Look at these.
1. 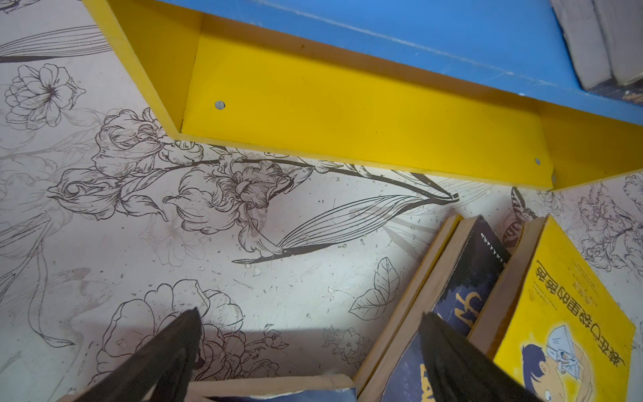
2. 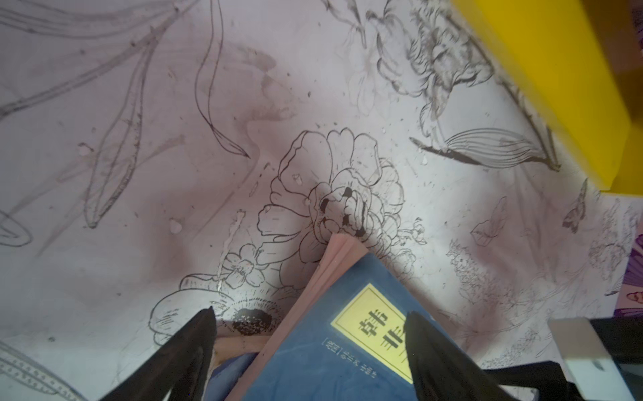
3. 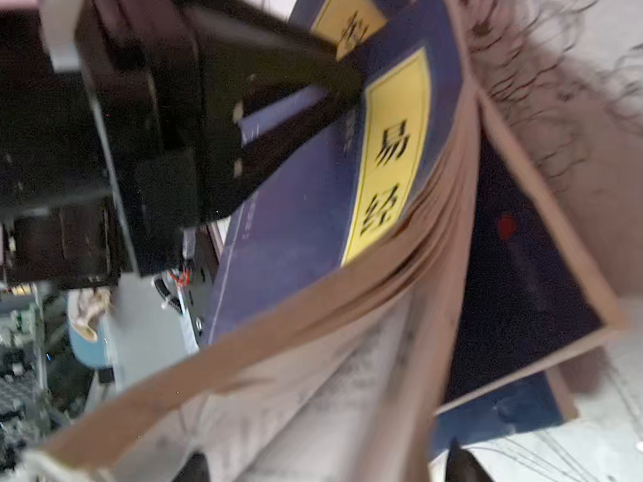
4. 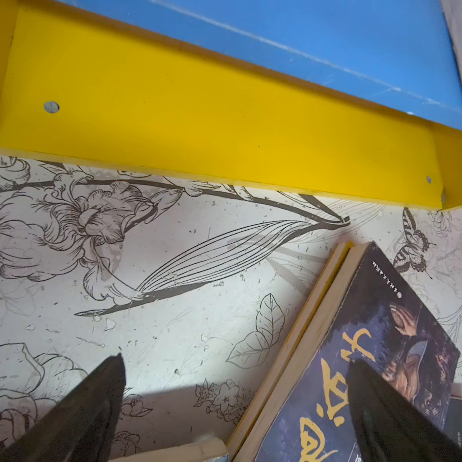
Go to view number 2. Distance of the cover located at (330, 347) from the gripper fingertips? 0.043 m
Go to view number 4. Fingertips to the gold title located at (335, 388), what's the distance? 0.143 m
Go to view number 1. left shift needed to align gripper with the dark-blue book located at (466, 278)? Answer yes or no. no
